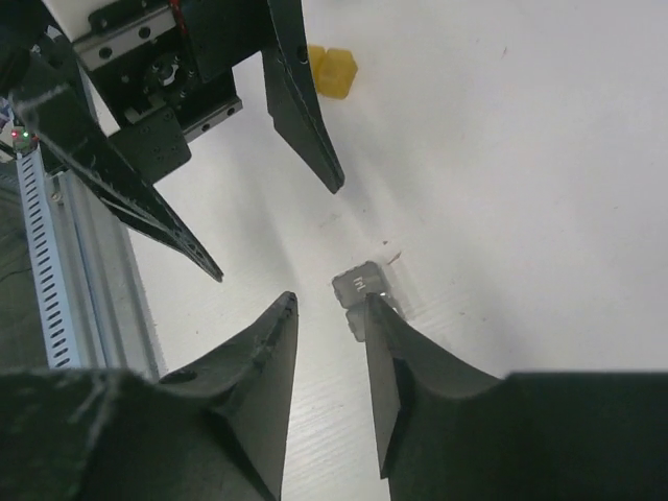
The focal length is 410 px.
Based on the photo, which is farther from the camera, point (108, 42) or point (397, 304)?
point (397, 304)

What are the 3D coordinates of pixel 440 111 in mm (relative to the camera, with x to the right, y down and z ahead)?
(96, -130, 369)

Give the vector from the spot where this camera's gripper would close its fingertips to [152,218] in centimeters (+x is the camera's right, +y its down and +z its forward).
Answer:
(-9.1, -3.5, 5.6)

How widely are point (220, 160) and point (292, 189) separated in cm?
9.0

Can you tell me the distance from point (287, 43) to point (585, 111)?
26.4 cm

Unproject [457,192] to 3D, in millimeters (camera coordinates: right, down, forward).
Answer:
(104, -52, 346)

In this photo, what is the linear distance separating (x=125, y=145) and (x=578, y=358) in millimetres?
328

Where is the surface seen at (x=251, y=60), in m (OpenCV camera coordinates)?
(-0.093, -0.212, 0.442)

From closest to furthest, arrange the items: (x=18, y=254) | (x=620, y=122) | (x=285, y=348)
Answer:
(x=285, y=348) → (x=620, y=122) → (x=18, y=254)

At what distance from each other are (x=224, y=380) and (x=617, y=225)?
1.099 ft

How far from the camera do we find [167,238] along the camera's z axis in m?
0.22

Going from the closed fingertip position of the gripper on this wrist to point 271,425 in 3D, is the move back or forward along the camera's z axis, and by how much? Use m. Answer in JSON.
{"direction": "back", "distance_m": 0.064}

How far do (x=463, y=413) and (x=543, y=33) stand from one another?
423mm

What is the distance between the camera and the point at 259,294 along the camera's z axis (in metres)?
0.37

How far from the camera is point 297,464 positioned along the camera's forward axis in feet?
1.04

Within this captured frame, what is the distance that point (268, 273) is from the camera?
0.37 meters

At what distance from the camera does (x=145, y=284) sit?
40.1cm

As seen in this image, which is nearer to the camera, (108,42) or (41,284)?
(108,42)

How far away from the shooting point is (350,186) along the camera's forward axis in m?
0.37

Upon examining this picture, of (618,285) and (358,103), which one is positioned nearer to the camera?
(618,285)

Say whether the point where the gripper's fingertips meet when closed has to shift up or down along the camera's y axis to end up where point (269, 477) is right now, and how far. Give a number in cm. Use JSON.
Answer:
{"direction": "down", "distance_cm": 2.8}

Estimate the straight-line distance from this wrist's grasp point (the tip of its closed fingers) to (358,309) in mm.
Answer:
172

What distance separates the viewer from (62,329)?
41.7 centimetres

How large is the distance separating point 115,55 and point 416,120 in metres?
0.26

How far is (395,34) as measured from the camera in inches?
15.88

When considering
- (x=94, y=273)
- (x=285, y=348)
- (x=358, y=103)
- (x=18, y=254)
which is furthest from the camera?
(x=18, y=254)

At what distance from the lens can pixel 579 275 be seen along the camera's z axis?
0.30m
